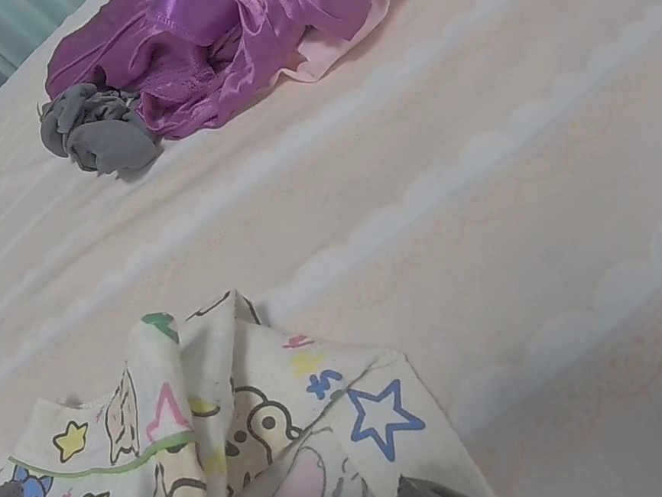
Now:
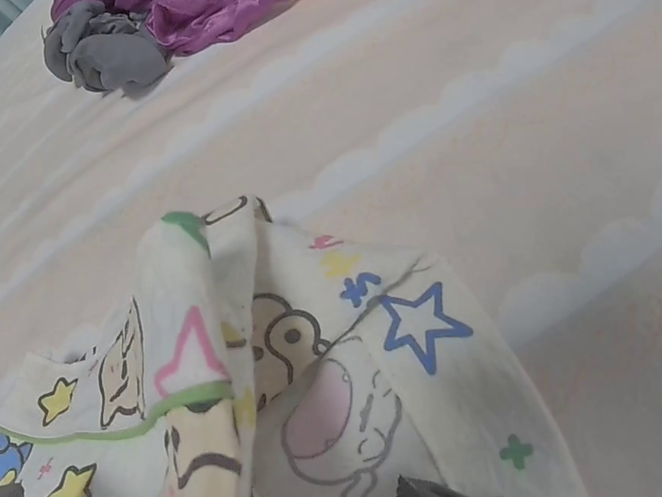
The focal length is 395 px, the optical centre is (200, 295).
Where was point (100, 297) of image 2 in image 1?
[104, 379]
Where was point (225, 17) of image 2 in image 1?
[209, 104]
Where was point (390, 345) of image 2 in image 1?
[356, 436]
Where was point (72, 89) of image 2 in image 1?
[68, 164]
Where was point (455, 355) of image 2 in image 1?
[410, 446]
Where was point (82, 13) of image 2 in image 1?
[76, 97]
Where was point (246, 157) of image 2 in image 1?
[231, 252]
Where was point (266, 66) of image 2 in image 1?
[248, 158]
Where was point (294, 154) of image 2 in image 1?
[274, 251]
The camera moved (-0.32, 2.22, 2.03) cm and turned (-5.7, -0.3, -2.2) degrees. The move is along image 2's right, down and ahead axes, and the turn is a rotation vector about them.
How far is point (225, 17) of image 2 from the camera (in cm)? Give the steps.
In image 1: (209, 104)
Lens distortion: too large to triangulate
Depth ≈ 21.3 cm
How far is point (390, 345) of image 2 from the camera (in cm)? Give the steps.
In image 1: (356, 436)
Lens distortion: too large to triangulate
Depth ≈ 10.8 cm
